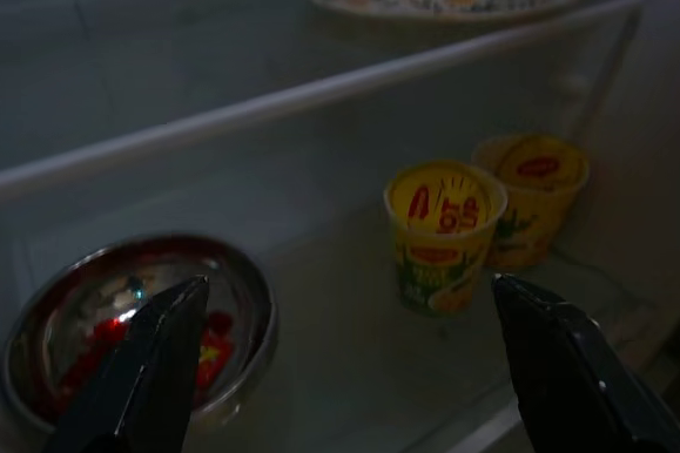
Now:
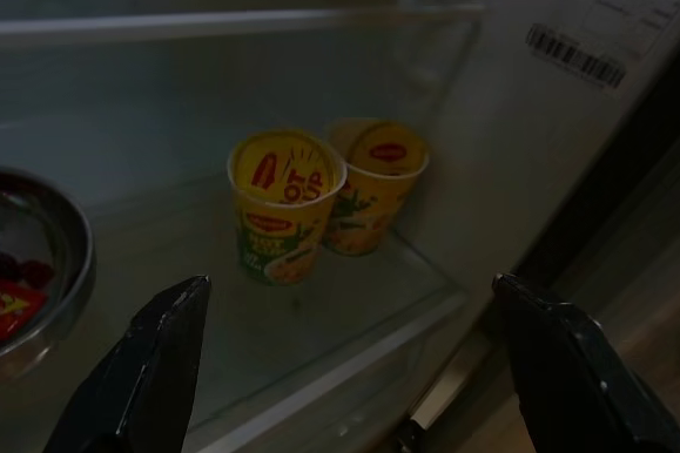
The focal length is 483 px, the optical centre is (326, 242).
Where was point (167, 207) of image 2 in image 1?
[320, 249]
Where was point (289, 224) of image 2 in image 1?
[455, 254]
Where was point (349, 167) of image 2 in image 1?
[507, 188]
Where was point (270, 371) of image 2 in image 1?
[449, 404]
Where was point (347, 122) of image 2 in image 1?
[491, 143]
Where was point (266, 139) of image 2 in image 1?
[416, 172]
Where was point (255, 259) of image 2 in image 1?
[418, 292]
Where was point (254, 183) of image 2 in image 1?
[410, 217]
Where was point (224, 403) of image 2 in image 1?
[409, 439]
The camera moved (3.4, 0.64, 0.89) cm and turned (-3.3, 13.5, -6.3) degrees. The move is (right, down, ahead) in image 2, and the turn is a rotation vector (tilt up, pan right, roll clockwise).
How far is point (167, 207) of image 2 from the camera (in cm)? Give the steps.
Same point in image 1: (320, 249)
Lens distortion: small
With the camera's turn undone = (320, 249) rotated by (3.3, -13.5, 6.3) degrees = (205, 214)
Shift in x = 205 − 167 = 38 px
Pixels from centre = 205 − 326 = -121 px
Depth = (focal length × move right − pixels from centre × move ahead) / shift = (483 × 3.4 − (-121) × 0.89) / 38 = (1642.2 − (-107.69)) / 38 = 1749.89 / 38 = 46.0 cm
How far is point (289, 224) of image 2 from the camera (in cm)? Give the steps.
Same point in image 1: (455, 254)
Lens distortion: small
With the camera's turn undone = (455, 254) rotated by (3.3, -13.5, 6.3) degrees = (338, 234)
Shift in x = 338 − 289 = 49 px
Pixels from centre = 338 − 326 = 12 px
Depth = (focal length × move right − pixels from centre × move ahead) / shift = (483 × 3.4 − 12 × 0.89) / 49 = (1642.2 − 10.68) / 49 = 1631.52 / 49 = 33.3 cm
